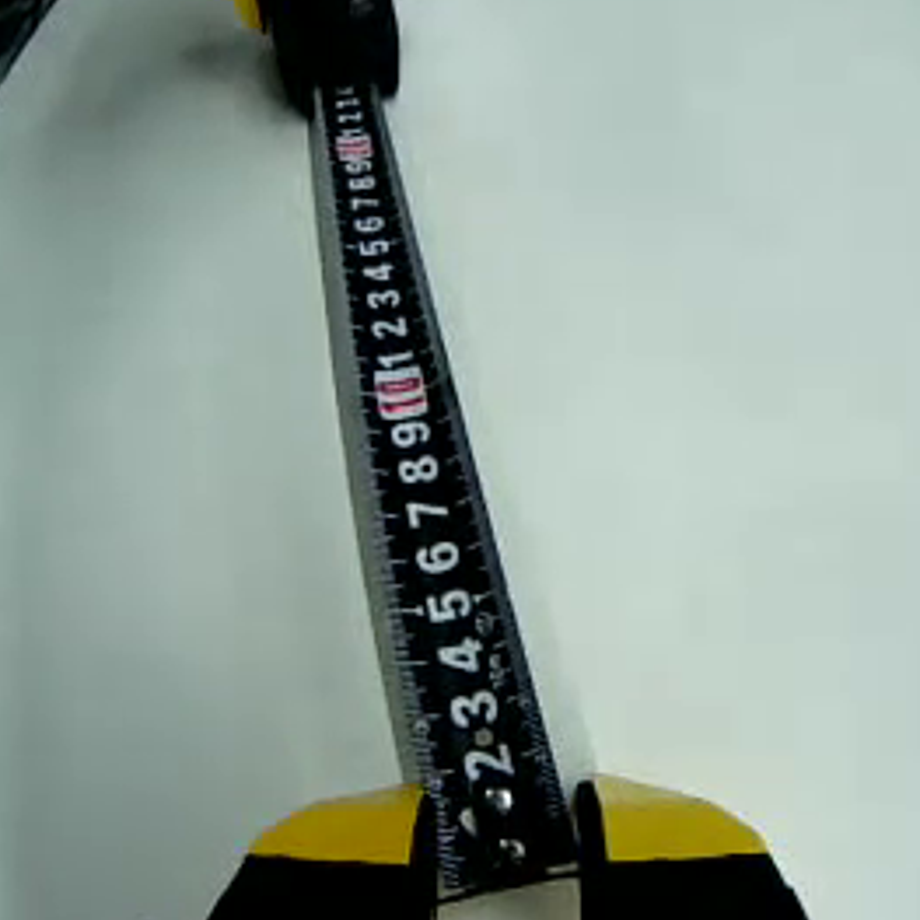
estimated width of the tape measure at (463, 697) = 2.6 centimetres
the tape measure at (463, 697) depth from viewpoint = 13.0 centimetres
